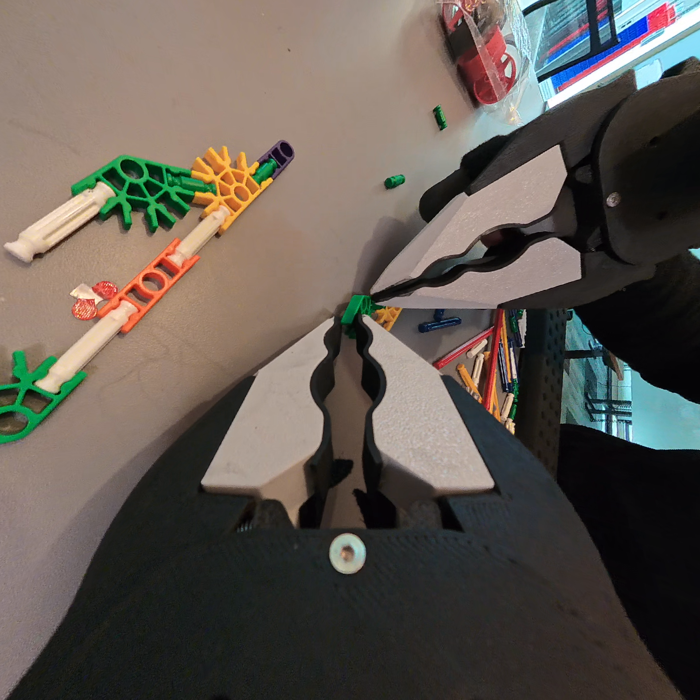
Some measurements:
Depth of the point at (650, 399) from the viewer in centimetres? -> 237.9 centimetres
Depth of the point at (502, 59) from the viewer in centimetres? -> 28.0 centimetres
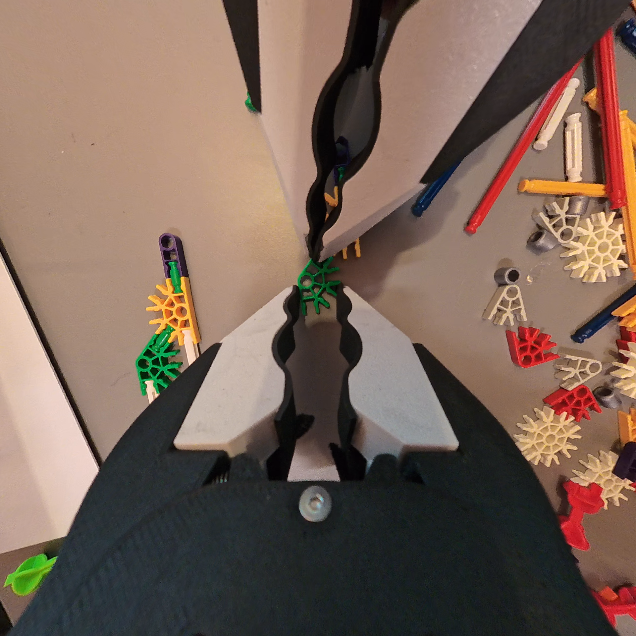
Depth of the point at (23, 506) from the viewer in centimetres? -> 16.6 centimetres
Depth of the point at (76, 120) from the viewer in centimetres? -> 13.7 centimetres
